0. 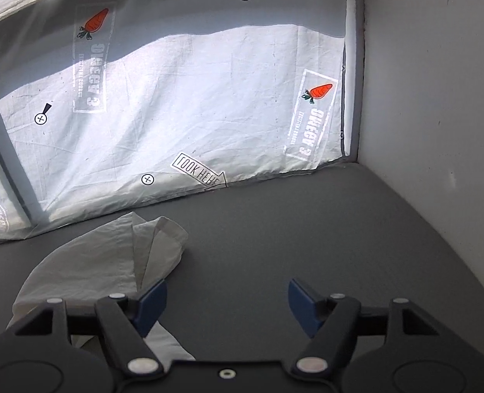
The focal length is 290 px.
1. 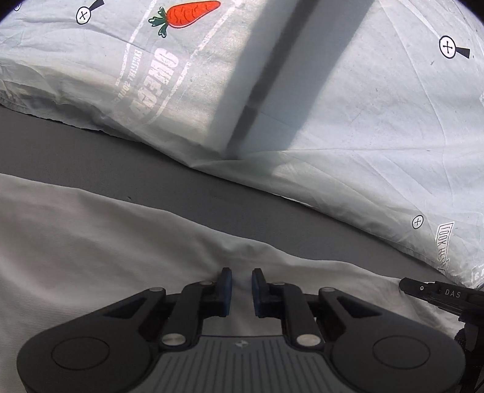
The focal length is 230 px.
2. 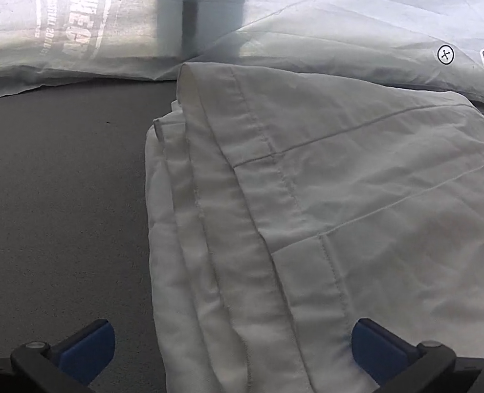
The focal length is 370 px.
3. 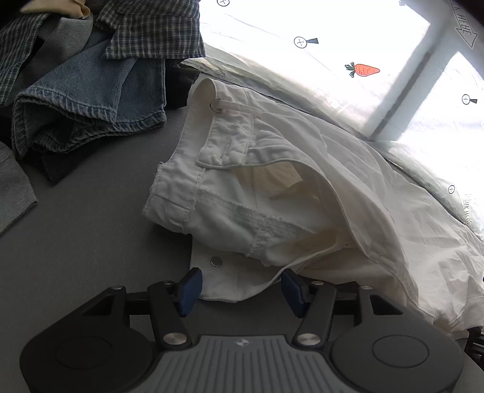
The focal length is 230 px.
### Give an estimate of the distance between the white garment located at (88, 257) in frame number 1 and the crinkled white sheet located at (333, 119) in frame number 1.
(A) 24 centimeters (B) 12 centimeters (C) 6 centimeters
(A)

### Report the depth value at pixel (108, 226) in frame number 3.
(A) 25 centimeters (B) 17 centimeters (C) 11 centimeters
(B)

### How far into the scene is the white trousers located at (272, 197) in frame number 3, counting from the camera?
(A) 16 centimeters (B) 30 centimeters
(A)

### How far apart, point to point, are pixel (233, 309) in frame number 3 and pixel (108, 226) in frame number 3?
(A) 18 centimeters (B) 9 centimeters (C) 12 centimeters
(C)

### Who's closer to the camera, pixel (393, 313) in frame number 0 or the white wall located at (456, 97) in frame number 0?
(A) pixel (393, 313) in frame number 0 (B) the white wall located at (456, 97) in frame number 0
(A)

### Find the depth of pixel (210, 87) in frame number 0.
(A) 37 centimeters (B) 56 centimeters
(B)

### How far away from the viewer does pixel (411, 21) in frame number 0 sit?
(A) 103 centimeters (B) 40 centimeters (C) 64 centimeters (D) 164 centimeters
(B)

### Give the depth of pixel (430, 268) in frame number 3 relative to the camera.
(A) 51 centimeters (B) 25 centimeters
(B)

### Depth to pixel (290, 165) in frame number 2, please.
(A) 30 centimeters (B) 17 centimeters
(B)

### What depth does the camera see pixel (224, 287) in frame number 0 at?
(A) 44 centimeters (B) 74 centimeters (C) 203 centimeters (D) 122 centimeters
(A)

